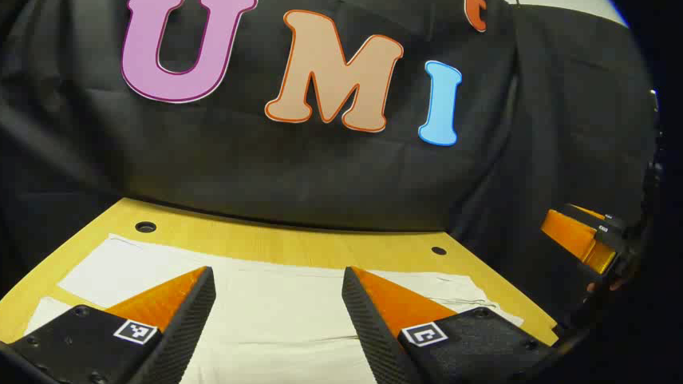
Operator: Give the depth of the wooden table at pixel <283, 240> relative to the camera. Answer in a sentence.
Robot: The distance from the camera to the wooden table at pixel <283, 240> is 23.8 inches.
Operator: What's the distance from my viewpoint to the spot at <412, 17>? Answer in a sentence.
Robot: Measured from the camera, the spot at <412, 17> is 18.7 inches away.
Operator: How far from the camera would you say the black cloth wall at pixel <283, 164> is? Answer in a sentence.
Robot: The picture puts the black cloth wall at pixel <283, 164> at a depth of 22.1 inches.
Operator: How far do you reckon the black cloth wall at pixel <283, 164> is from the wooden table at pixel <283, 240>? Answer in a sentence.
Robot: The estimated distance from the wooden table at pixel <283, 240> to the black cloth wall at pixel <283, 164> is 8.3 inches.
